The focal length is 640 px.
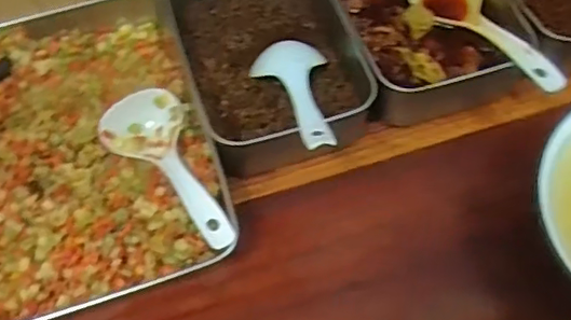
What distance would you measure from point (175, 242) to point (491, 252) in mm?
250

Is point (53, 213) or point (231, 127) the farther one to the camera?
point (231, 127)

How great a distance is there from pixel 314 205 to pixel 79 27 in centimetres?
28.0

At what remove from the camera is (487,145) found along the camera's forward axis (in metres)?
0.574

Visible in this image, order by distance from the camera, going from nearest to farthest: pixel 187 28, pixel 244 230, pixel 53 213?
1. pixel 53 213
2. pixel 244 230
3. pixel 187 28

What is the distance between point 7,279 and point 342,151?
0.286 metres

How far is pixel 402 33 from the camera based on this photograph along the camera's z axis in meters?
0.574

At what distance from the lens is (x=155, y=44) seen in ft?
1.994

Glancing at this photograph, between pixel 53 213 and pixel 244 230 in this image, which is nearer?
pixel 53 213

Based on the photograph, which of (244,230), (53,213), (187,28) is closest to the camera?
(53,213)

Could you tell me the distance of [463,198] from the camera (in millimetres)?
547

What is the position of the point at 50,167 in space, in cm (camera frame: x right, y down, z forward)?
(-19.3, 0.6, 52.6)

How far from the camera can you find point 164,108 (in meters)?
0.562

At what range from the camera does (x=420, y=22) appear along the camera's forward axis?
0.576 meters

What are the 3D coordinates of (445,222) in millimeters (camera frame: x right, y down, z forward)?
(134, 52, 535)

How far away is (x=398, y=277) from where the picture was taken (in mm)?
509

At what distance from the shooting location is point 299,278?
512mm

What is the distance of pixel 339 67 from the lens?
1.892 feet

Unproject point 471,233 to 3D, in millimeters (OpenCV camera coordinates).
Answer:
(153, 60, 525)

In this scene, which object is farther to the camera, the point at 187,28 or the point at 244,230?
the point at 187,28

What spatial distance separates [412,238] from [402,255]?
1.9cm

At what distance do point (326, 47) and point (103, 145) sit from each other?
0.221 meters

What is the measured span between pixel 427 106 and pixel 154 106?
243mm
